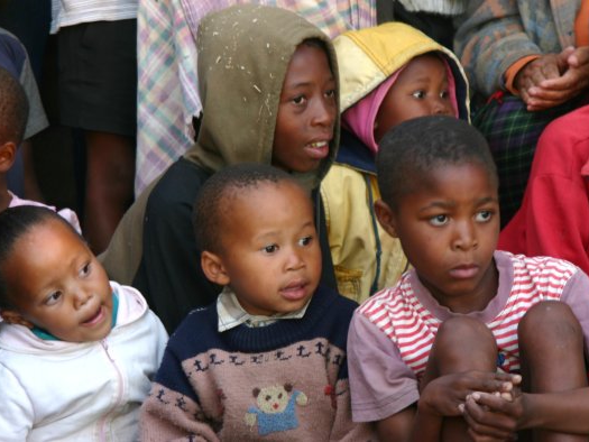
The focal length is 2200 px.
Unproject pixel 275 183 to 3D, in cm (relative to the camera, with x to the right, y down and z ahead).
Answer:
(-5, -10, 581)

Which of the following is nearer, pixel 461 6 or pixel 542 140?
pixel 542 140

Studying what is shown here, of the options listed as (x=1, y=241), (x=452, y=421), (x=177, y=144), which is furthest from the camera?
(x=177, y=144)

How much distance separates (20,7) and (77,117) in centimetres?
89

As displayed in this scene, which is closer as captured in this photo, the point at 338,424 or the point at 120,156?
the point at 338,424

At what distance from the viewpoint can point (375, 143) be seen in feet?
23.8

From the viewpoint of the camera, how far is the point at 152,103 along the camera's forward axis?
7.83 meters

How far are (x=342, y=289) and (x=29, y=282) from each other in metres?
1.54

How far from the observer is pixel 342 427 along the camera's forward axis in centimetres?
554

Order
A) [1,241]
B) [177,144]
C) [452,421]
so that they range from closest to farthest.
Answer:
1. [452,421]
2. [1,241]
3. [177,144]

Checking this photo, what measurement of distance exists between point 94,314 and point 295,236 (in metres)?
0.57

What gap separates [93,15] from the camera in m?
8.10

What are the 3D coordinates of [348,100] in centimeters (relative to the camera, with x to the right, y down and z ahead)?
(18, -39, 716)

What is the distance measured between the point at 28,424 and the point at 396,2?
10.7 ft

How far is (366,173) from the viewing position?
23.3 feet

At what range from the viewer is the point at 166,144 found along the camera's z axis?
787 centimetres

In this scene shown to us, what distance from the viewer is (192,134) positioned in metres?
7.49

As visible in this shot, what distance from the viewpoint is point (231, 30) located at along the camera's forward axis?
662cm

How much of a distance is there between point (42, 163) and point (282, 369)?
169 inches

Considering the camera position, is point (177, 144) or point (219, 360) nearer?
point (219, 360)

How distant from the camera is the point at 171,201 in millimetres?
6463

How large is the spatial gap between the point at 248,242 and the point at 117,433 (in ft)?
2.24

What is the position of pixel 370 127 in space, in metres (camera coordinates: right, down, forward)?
(0.25, -0.30, 7.14)
